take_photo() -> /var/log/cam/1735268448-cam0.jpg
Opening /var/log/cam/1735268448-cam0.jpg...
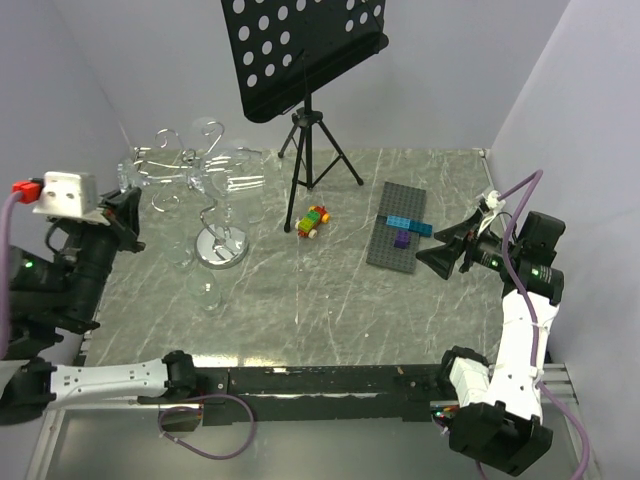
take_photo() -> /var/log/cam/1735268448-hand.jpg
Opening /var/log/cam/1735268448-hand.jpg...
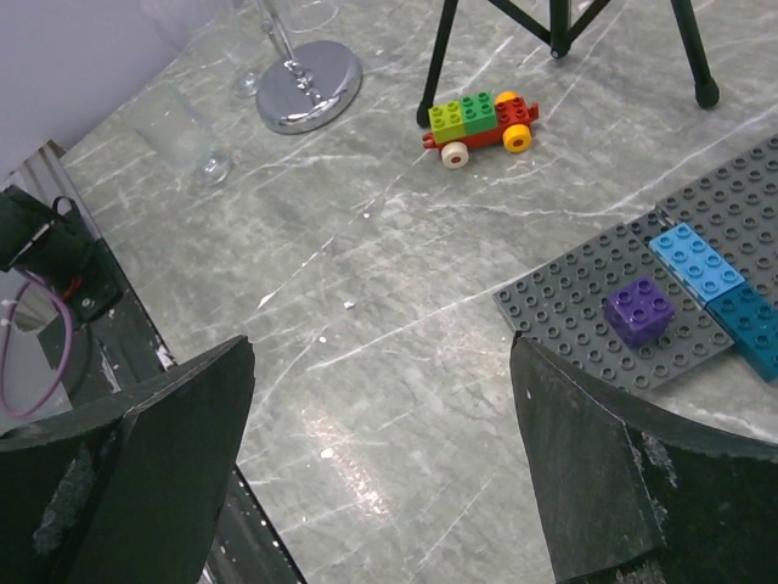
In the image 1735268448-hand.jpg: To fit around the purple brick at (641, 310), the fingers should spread four centimetres.
